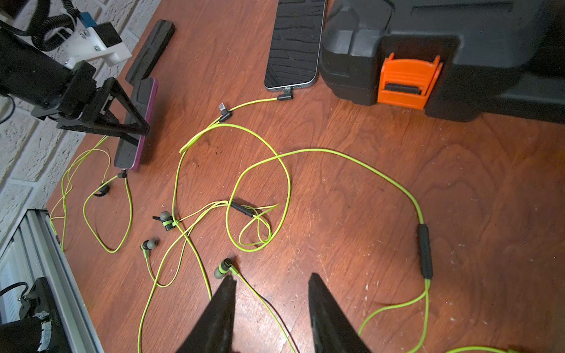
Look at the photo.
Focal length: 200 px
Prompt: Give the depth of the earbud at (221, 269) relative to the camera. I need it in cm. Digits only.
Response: 20.7

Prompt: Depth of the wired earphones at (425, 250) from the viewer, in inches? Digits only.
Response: 5.8

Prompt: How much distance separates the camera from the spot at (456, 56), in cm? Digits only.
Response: 11.6

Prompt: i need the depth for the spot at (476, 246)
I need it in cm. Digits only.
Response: 14.2

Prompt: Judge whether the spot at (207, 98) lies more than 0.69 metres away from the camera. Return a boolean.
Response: False

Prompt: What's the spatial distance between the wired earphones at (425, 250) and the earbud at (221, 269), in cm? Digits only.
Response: 18.2

